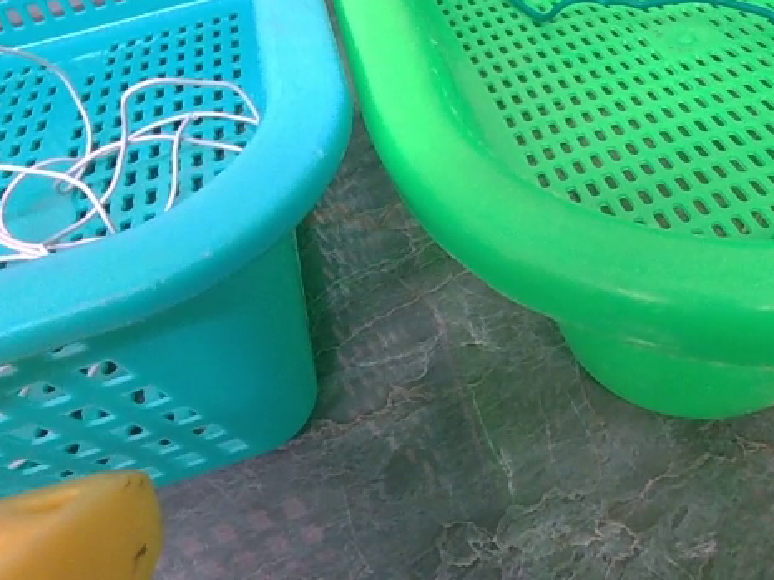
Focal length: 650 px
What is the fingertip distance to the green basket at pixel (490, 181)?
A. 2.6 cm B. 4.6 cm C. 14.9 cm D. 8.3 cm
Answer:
B
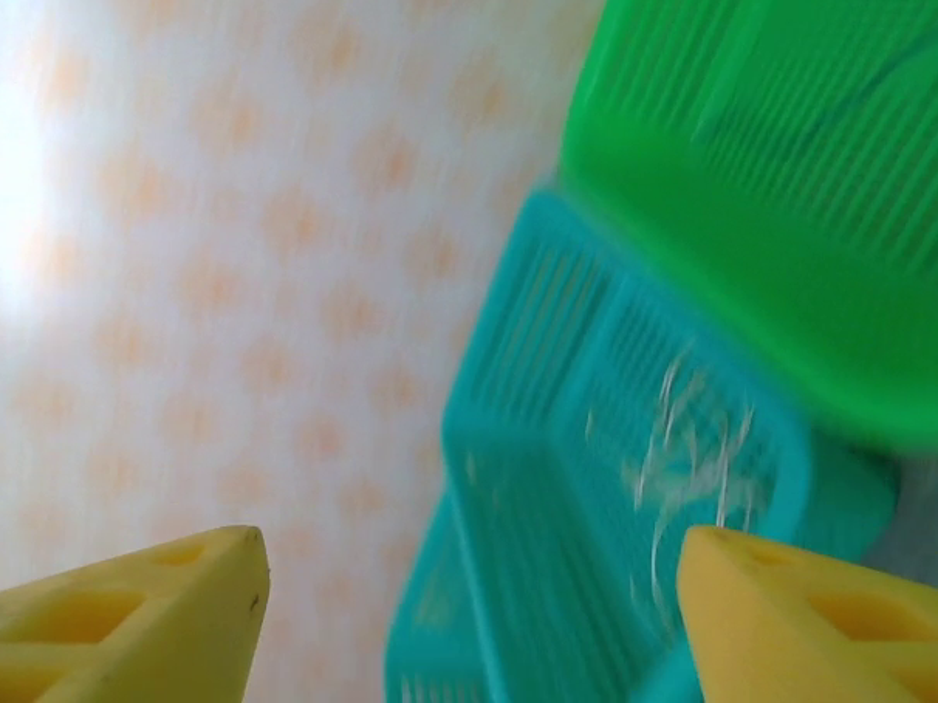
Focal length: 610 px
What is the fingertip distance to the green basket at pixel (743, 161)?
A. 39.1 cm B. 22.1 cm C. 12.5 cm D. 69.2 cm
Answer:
A
